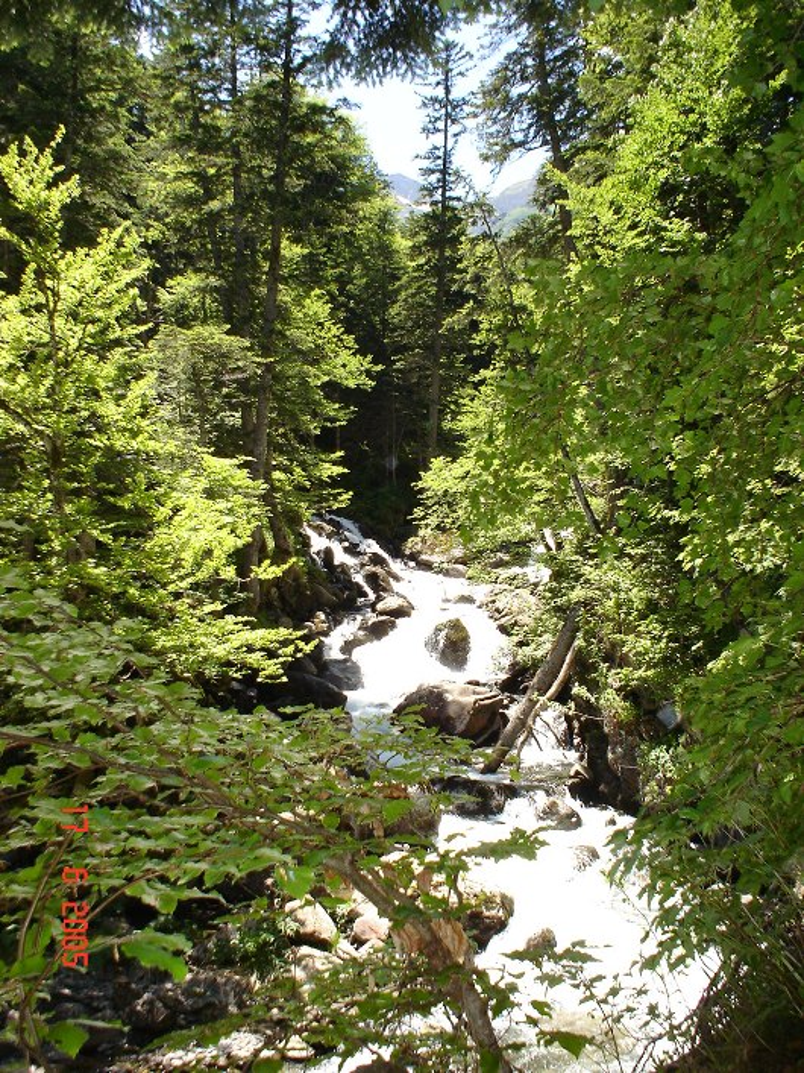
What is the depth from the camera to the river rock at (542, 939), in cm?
660.5
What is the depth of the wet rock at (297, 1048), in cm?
537.5
